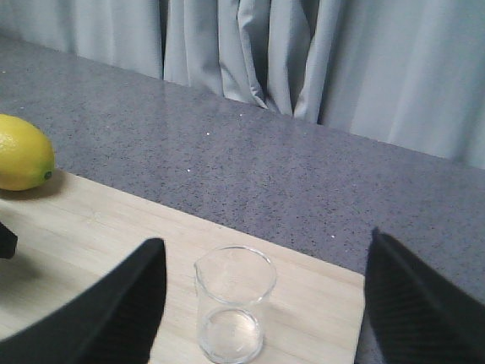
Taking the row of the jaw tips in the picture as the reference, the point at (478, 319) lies below it.
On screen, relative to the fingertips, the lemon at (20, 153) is higher.
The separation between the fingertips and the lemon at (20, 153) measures 12.8 in.
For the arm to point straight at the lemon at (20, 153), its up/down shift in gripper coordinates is 2.2 in down.
